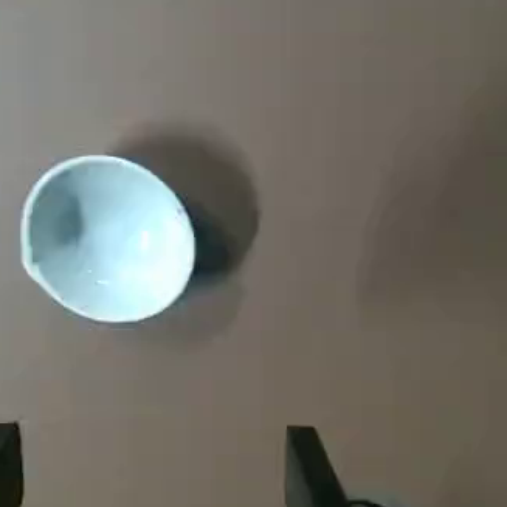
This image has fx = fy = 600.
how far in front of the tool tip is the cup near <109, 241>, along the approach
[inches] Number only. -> 3.6
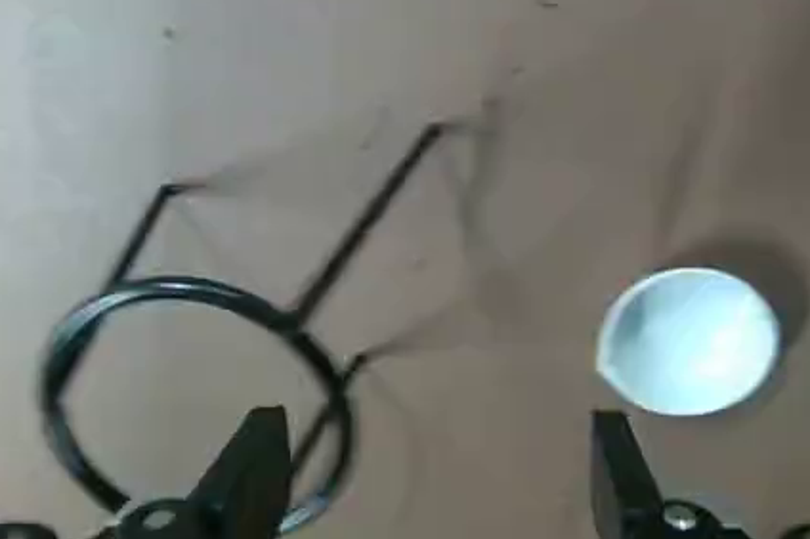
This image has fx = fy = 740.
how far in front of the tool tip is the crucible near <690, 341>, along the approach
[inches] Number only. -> 5.7
